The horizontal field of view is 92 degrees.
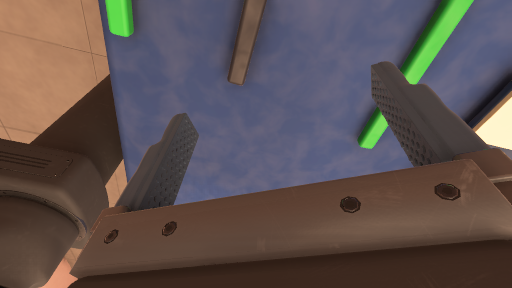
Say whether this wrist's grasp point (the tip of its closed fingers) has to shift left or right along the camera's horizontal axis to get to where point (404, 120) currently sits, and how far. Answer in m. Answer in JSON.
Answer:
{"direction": "right", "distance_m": 0.048}

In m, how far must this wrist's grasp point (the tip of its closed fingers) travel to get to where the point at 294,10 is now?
0.220

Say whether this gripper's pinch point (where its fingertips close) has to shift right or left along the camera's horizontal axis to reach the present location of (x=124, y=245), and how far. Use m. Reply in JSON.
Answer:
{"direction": "left", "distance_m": 0.050}

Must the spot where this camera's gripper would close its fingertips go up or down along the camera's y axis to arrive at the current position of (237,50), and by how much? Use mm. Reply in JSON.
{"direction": "up", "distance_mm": 99}

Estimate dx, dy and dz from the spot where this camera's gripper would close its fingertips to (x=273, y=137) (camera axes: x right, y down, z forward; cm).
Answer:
(2.0, 1.3, 29.7)

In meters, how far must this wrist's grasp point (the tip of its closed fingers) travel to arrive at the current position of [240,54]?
0.206

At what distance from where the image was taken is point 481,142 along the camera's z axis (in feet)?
0.251

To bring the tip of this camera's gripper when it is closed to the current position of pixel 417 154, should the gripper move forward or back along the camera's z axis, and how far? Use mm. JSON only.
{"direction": "back", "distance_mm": 59}

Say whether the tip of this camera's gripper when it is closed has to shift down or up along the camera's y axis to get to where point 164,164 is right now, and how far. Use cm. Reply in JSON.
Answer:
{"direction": "down", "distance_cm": 3.5}

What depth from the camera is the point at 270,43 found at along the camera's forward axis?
34.2cm

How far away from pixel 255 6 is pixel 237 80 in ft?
0.323

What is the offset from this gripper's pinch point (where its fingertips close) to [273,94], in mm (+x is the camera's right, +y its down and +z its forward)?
(16, -54, 240)

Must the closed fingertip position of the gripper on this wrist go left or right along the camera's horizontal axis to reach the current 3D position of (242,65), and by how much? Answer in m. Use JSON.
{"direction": "left", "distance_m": 0.030}

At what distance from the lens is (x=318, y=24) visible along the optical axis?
323 millimetres

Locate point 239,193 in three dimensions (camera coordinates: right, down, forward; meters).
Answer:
(-0.037, 0.111, 0.559)

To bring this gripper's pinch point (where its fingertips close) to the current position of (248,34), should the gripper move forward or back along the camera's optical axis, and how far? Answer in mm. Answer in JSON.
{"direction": "forward", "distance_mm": 162}

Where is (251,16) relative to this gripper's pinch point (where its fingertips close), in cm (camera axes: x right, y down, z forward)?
(-1.7, -13.0, 14.9)

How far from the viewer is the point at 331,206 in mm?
62
